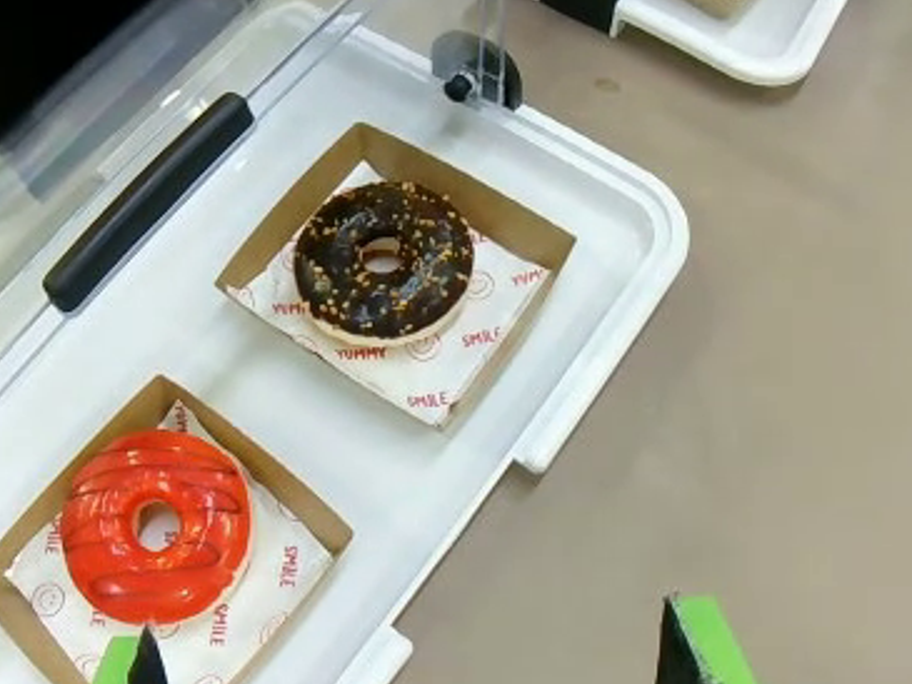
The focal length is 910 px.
Is a left pan the correct fix for the red-iced donut @ (128,582) being off-centre?
=> yes
With pixel rows counted downward from the top edge, which has the larger row number, the sprinkled donut @ (401,223) or the red-iced donut @ (128,582)?
=> the red-iced donut
If the red-iced donut @ (128,582) were packed so it is in the same image column as the sprinkled donut @ (401,223), would that mean pushing it right?
=> yes
A horizontal line sweeps down the photo from the top edge. Which of the red-iced donut @ (128,582) or the sprinkled donut @ (401,223) does it touch first?
=> the sprinkled donut
